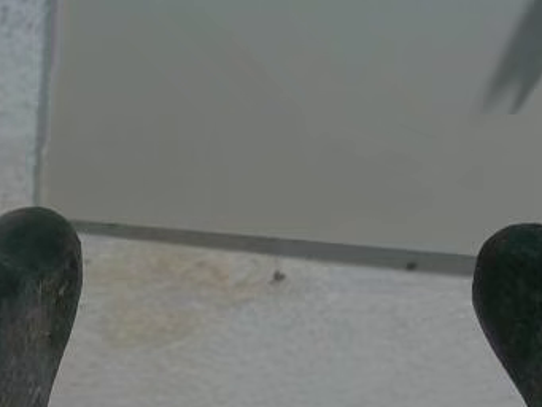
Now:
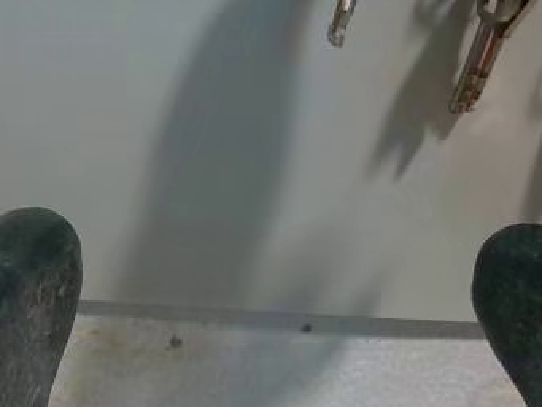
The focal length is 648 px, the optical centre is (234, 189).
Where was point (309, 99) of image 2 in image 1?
[427, 26]
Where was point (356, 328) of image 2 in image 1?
[462, 267]
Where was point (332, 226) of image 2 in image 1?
[444, 161]
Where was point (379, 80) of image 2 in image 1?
[501, 6]
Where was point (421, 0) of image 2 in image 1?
out of view
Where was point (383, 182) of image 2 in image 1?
[499, 115]
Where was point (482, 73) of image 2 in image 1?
out of view
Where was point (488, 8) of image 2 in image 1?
out of view
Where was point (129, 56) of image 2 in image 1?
out of view
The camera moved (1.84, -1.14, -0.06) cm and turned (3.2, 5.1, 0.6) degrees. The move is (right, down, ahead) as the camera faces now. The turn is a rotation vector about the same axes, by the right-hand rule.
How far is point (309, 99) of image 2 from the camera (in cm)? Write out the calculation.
Match in image 1: (427, 26)
Lens distortion: small
Without the rotation = (427, 26) rotated by (-3.2, -5.1, -0.6) degrees = (362, 65)
Disparity in x = 362 − 309 = 53 px
Pixels from centre = 362 − 234 = 128 px
Depth = (focal length × move right − pixels from centre × move ahead) ÷ disparity = (648 × 1.84 − 128 × (-0.06)) ÷ 53 = (1192.32 − (-7.68)) ÷ 53 = 1200 ÷ 53 = 22.6 cm
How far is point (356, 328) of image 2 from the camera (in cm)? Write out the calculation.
Match in image 1: (462, 267)
Lens distortion: small
Without the rotation = (462, 267) rotated by (-3.2, -5.1, -0.6) degrees = (401, 299)
Disparity in x = 401 − 356 = 45 px
Pixels from centre = 401 − 234 = 167 px
Depth = (focal length × move right − pixels from centre × move ahead) ÷ disparity = (648 × 1.84 − 167 × (-0.06)) ÷ 45 = (1192.32 − (-10.02)) ÷ 45 = 1202.34 ÷ 45 = 26.7 cm
